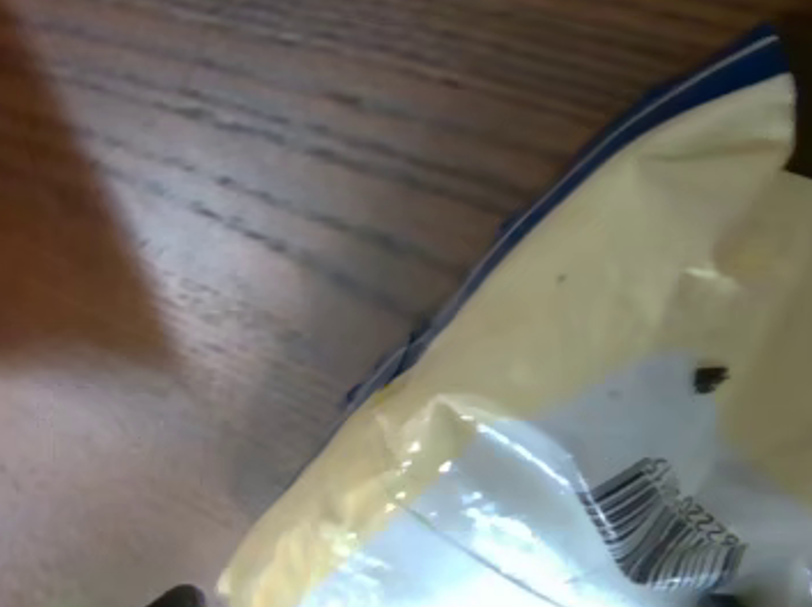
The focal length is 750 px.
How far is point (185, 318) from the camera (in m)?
0.14
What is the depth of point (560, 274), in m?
0.08
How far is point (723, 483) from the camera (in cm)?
8.3
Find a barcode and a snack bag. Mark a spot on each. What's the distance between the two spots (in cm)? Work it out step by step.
Barcode: pixel (675, 550), depth ≈ 8.3 cm
Snack bag: pixel (700, 405), depth ≈ 7.9 cm
Gap across the image ≈ 1.6 cm
Depth gap = 8.3 − 7.9 = 0.4 cm
Total distance = √(gap across the image² + depth gap²) = √(1.6² + 0.4²) = 1.6 cm
